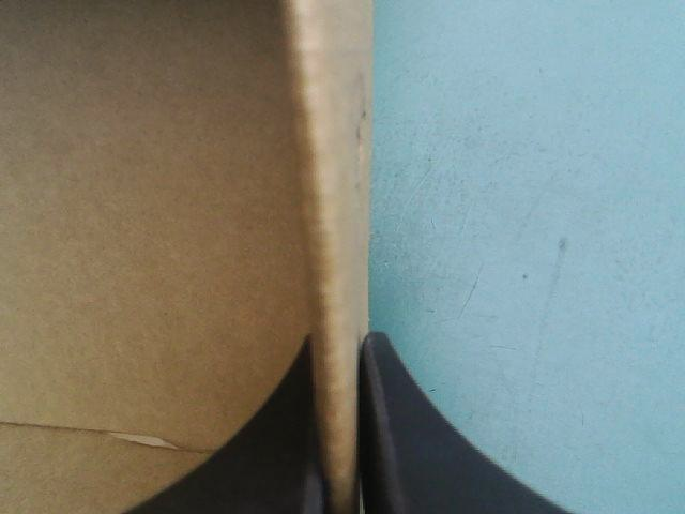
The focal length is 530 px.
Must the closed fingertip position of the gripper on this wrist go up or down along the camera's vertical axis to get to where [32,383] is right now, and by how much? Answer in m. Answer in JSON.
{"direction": "down", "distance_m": 0.024}

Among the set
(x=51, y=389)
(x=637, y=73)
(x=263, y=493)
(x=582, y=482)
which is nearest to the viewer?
(x=263, y=493)

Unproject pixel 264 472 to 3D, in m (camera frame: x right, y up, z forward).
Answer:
(-0.010, -0.031, 0.068)

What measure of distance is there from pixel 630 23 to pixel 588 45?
0.039 metres

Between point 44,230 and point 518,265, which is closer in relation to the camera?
point 44,230

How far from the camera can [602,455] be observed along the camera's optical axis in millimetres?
358

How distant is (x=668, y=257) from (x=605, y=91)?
13.8 cm

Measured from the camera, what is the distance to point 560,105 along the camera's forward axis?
0.425 metres

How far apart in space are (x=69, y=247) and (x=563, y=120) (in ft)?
1.224

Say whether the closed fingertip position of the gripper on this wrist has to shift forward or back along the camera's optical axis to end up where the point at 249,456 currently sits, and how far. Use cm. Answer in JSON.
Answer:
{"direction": "back", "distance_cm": 5.0}

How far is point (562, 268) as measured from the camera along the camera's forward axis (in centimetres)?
39.3

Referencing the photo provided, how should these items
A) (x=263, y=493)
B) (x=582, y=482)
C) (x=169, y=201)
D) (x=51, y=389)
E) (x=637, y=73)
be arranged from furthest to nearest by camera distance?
(x=637, y=73), (x=582, y=482), (x=51, y=389), (x=169, y=201), (x=263, y=493)

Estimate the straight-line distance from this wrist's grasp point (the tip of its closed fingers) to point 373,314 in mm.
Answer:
279

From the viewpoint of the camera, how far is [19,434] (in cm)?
20.5

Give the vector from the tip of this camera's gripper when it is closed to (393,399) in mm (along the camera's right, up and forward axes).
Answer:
(7, 4, -33)

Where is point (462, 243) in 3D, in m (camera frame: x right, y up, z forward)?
(0.094, -0.009, 0.406)

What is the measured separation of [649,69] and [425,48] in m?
0.177

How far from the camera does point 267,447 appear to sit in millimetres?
75

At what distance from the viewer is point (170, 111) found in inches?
6.43

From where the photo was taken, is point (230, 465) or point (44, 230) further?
point (44, 230)

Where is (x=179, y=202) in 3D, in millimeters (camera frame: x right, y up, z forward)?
(-52, 9, 171)

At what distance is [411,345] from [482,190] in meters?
0.133

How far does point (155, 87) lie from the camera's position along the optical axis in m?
0.162

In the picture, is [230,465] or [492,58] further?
[492,58]

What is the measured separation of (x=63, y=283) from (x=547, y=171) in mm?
349

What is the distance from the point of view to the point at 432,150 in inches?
16.84

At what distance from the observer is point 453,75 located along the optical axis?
44.2 cm
